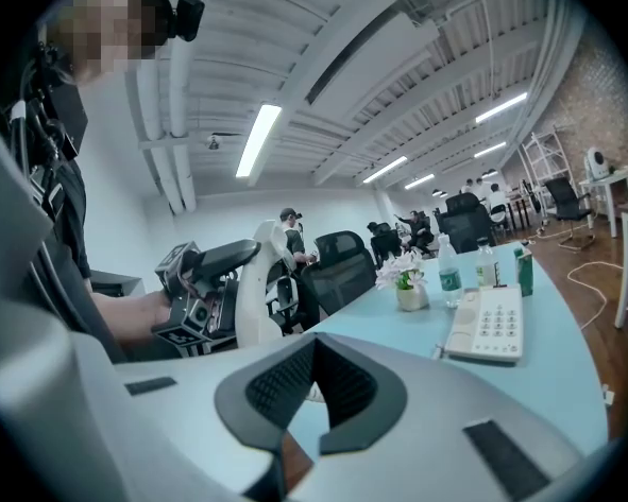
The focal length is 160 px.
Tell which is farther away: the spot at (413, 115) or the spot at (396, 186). The spot at (396, 186) is further.
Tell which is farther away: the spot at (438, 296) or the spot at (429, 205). The spot at (429, 205) is further.
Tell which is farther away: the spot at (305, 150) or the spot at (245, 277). The spot at (305, 150) is further.
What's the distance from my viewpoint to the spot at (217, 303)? 0.20 m, roughly.
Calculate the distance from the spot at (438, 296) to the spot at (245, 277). My estimate is 0.64 m.
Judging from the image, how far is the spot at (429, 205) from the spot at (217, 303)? About 6.04 m.
